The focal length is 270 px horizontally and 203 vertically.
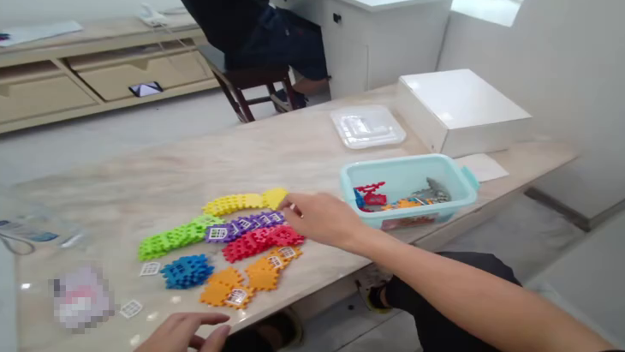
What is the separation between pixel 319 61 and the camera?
1.312 meters

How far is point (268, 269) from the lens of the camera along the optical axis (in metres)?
0.512

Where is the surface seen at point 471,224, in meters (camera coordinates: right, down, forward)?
(0.500, 0.195, 0.760)

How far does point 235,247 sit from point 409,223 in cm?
35.8

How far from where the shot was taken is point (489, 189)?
0.596 meters

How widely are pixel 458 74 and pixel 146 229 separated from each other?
975 mm

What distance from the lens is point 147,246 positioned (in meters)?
0.607

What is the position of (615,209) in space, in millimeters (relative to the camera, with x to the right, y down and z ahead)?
(997, 127, 701)

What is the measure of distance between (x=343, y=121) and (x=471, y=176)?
0.499 m

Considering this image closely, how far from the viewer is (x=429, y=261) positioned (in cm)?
26.4

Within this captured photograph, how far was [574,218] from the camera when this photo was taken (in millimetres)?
906

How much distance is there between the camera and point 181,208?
679 millimetres

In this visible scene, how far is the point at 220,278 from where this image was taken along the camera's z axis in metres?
0.522

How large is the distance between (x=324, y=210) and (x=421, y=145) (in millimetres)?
542

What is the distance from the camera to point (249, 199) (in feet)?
2.175

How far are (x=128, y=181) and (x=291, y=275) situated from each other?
1.679 ft

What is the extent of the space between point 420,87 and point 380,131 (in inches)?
7.42

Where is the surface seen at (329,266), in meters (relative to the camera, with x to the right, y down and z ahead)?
(0.031, 0.236, 0.511)
